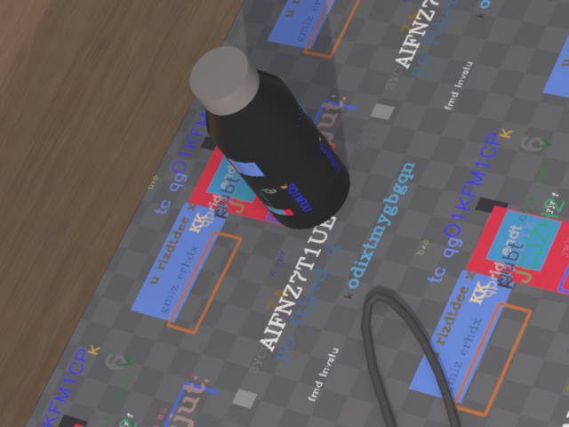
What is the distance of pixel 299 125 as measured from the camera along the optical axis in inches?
40.30

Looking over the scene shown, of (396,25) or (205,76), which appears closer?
(205,76)

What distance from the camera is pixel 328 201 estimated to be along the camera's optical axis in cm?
106.2

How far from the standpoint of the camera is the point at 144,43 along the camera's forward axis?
2313 mm

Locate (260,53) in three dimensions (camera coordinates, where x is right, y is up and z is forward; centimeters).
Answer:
(-1.3, 8.5, 114.3)

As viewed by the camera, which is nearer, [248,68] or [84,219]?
[248,68]

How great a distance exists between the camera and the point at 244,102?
0.997 m

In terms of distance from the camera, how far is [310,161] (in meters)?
1.038

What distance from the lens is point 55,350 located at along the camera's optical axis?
2.150 meters

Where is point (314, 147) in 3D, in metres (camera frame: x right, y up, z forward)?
(0.014, 0.032, 1.038)

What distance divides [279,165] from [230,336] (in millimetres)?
93

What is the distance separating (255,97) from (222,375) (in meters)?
0.143

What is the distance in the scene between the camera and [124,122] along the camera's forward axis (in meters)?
2.267

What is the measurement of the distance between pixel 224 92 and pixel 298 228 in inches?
4.33

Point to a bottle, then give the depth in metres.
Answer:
(269, 139), 1.011 metres

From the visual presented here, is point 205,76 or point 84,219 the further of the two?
point 84,219

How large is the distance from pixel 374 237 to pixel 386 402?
94mm

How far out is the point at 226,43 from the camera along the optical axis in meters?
1.157
